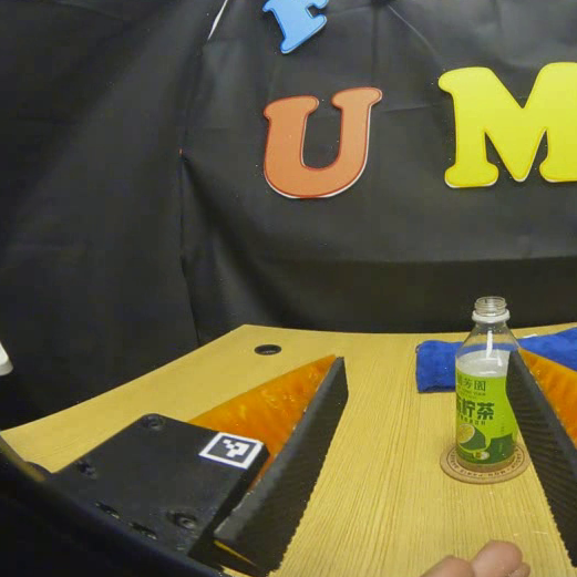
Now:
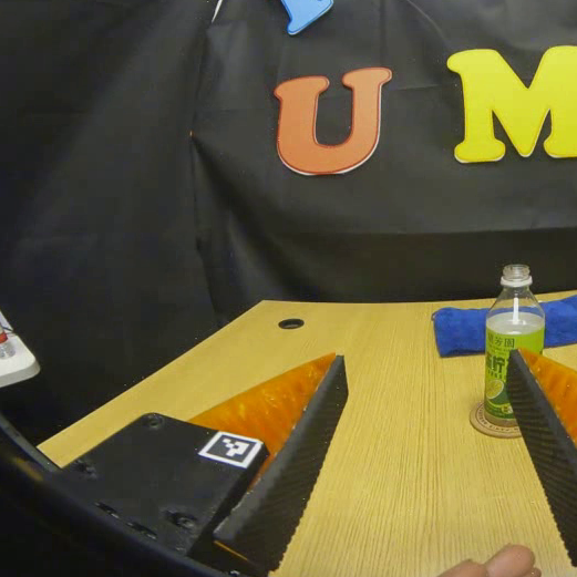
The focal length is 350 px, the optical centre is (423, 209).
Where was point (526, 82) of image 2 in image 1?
[521, 101]
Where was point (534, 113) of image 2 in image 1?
[529, 134]
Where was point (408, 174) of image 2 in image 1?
[395, 198]
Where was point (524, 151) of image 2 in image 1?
[518, 175]
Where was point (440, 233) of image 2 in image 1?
[428, 261]
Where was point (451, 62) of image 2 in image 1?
[443, 81]
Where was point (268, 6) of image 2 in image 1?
[263, 24]
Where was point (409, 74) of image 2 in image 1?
[399, 94]
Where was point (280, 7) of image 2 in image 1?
[275, 25]
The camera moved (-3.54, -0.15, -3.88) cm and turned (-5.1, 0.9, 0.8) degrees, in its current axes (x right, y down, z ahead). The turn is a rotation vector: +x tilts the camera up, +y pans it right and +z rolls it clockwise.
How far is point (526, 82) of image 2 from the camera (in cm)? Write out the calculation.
Same point in image 1: (521, 101)
Lens distortion: too large to triangulate
Depth ≈ 68.1 cm
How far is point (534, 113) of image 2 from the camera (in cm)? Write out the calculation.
Same point in image 1: (529, 134)
Lens distortion: too large to triangulate
Depth ≈ 68.1 cm
